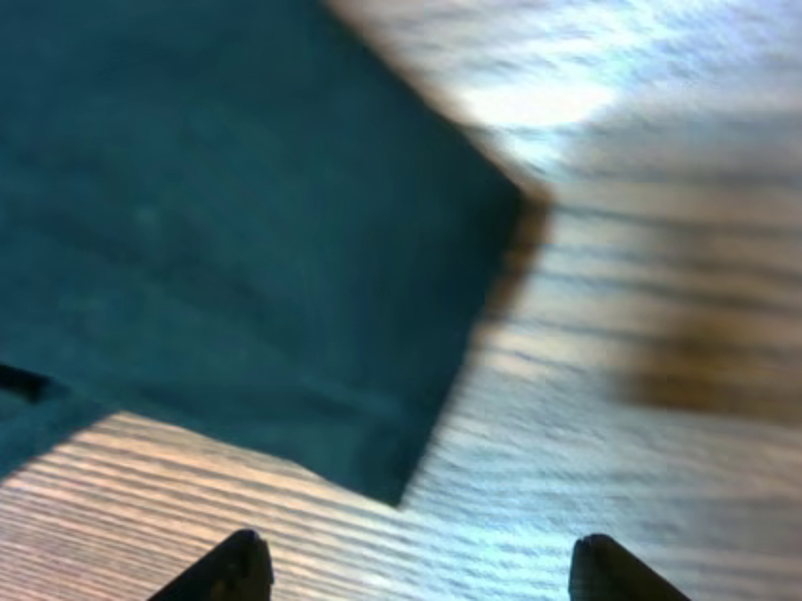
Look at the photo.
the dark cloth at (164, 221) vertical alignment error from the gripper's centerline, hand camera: up 3.7 cm
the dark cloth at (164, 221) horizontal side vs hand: left
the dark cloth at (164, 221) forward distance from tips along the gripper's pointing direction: 6.8 cm
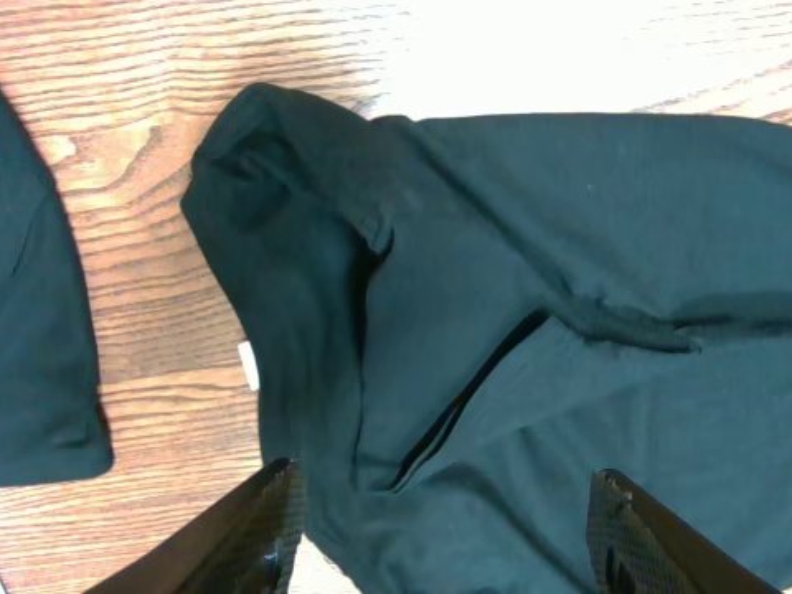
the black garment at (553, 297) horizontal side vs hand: right
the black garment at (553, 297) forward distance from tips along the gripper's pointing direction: 18.8 cm
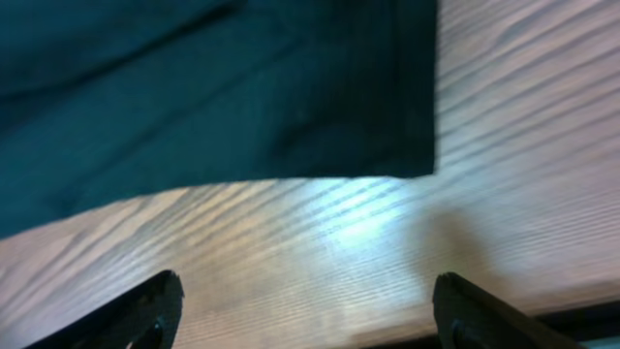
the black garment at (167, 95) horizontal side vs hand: left
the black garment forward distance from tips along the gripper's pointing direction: 10.4 cm
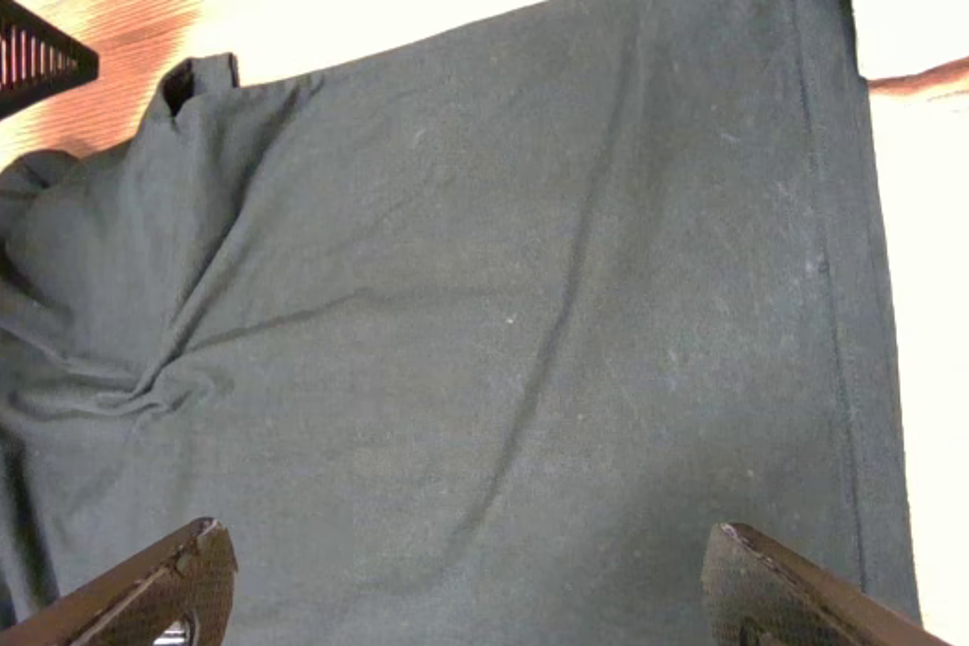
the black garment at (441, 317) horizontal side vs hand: left
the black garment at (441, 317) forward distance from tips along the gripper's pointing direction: 21.7 cm
